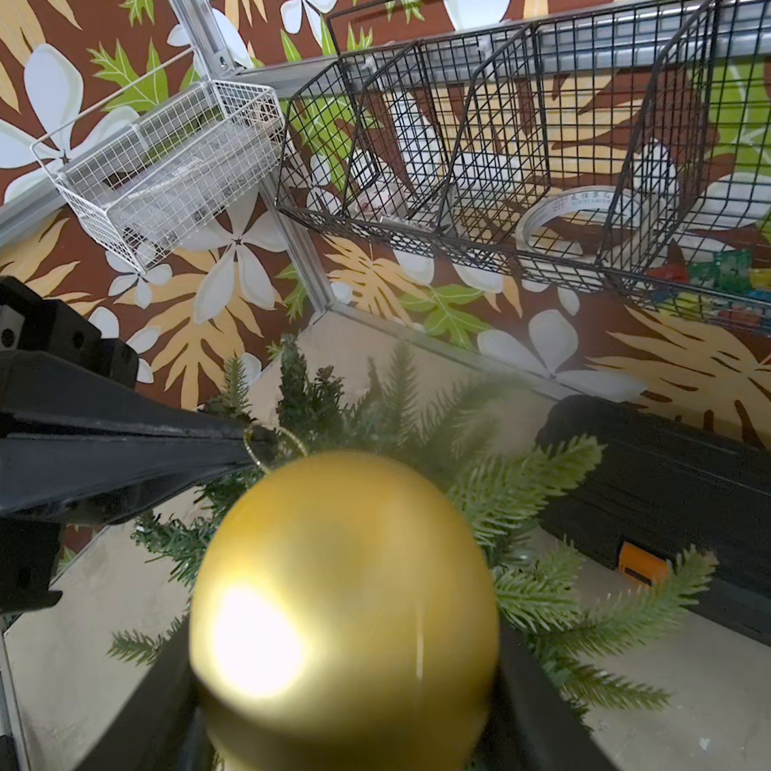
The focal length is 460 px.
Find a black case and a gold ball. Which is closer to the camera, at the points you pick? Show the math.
Black case: at (678, 488), depth: about 40.8 cm
Gold ball: at (342, 601), depth: about 6.6 cm
Compare the depths: 6.6 < 40.8
Closer to the camera: gold ball
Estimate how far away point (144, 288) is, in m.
0.714
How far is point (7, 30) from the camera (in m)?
0.519
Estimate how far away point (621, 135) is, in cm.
37.5
